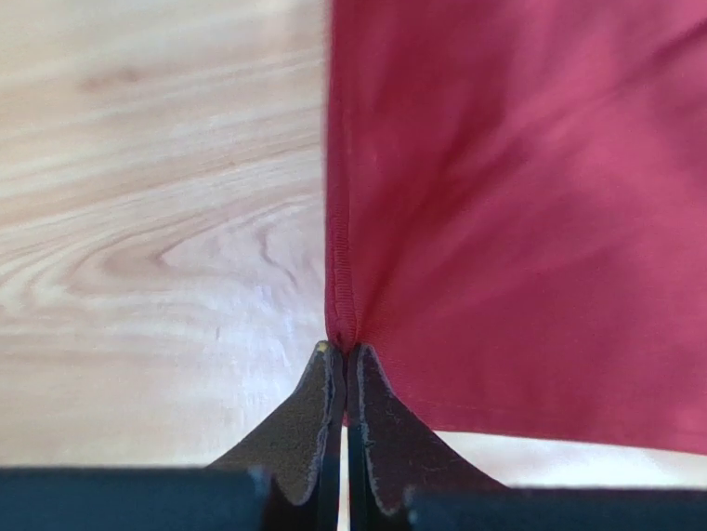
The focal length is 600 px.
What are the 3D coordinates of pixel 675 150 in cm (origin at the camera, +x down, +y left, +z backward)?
(-4.1, -11.4, -21.4)

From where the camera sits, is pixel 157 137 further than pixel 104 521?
Yes

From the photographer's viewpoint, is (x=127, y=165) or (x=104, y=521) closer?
(x=104, y=521)

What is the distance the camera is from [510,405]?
0.751 ft

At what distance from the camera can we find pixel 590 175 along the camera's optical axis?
8.56 inches

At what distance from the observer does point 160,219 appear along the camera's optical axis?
0.230 metres

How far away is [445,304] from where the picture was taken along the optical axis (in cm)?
22.6

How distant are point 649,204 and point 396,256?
0.093 metres

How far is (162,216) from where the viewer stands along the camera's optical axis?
0.753ft

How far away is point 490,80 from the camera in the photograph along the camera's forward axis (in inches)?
8.38

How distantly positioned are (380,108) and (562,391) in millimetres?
125

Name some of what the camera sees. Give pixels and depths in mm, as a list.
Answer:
- napkin (640,194): 217 mm

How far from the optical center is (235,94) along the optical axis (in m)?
0.223

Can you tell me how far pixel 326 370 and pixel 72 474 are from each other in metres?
0.091

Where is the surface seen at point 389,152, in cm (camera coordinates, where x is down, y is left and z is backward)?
(-4.0, -1.3, -21.9)

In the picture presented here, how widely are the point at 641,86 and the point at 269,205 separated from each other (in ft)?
0.455

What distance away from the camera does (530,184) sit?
218mm
